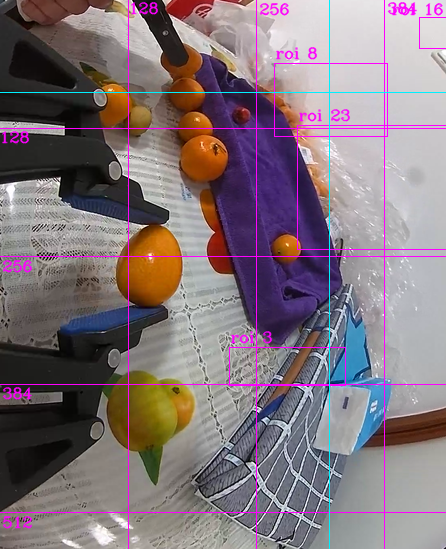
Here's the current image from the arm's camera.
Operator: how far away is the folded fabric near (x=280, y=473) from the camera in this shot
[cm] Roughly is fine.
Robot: 17 centimeters
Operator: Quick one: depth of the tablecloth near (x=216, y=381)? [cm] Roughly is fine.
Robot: 18 centimeters
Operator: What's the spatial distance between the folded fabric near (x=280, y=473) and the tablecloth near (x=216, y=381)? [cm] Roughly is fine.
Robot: 12 centimeters
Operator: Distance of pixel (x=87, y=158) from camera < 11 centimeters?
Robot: yep
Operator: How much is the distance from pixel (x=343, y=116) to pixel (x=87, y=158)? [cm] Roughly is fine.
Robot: 62 centimeters
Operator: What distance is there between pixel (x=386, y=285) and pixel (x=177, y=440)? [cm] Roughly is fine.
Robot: 46 centimeters
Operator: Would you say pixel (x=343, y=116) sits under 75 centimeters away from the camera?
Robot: yep
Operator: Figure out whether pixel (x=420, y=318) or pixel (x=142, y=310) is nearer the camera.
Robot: pixel (x=142, y=310)
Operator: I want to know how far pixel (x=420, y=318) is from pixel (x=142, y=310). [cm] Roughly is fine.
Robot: 55 centimeters
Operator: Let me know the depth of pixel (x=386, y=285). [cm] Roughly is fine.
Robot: 42 centimeters
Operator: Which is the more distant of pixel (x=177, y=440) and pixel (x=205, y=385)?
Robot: pixel (x=205, y=385)
